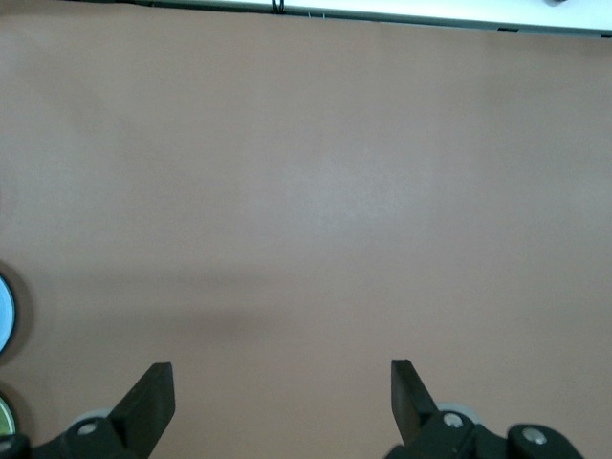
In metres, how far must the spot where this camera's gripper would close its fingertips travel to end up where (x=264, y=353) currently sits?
0.499

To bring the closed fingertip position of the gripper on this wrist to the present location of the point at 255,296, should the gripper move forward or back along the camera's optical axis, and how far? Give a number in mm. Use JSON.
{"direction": "forward", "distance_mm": 470}

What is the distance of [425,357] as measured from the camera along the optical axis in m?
0.651

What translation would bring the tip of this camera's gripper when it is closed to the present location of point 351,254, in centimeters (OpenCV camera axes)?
(8.6, -1.8, 47.8)

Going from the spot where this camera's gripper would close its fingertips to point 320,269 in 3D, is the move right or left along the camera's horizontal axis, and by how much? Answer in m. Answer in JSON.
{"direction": "right", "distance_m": 0.033}

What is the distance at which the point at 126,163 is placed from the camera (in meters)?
0.619

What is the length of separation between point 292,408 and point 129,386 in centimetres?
27.9

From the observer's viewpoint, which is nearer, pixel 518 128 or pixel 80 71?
pixel 80 71

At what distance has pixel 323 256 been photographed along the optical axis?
0.640 meters

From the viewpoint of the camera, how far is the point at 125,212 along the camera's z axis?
62.0 cm

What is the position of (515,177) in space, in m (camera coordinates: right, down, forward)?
(0.371, -0.096, 0.657)

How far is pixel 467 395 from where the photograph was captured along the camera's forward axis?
656 mm

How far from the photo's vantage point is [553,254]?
26.05 inches

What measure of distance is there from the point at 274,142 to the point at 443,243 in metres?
0.343

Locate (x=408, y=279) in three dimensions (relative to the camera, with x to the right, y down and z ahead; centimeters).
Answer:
(17.6, 8.5, 64.8)

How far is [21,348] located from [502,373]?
0.831m

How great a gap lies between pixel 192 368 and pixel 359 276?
0.325m

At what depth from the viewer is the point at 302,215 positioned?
2.090 ft

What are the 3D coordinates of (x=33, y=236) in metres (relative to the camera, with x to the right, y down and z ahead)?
(-0.458, 0.009, 0.611)

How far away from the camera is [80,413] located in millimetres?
618

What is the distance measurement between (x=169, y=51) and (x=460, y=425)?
689 mm

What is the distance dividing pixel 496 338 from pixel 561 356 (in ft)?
0.419

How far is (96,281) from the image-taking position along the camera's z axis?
0.618 m
